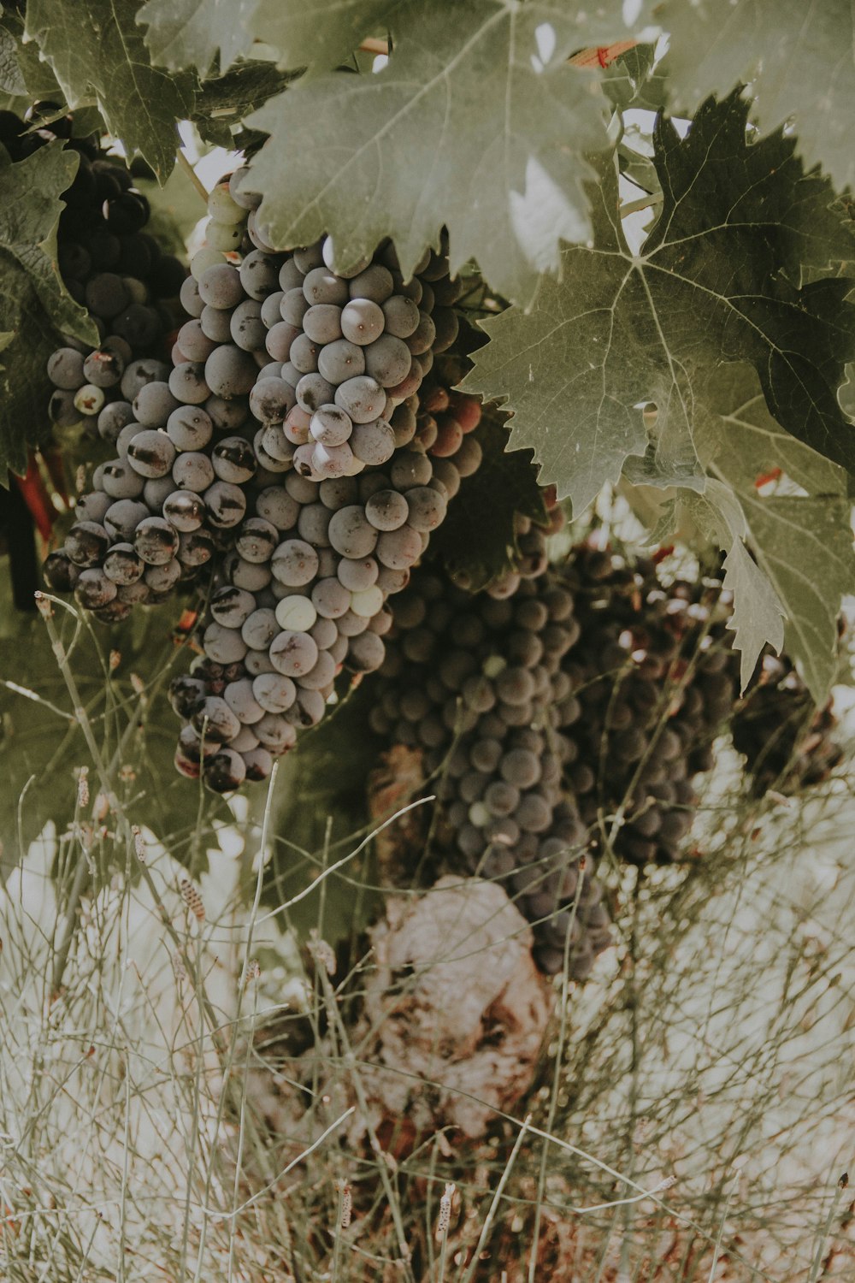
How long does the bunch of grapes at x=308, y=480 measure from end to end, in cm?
17.5
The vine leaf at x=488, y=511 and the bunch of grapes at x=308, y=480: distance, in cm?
9.9
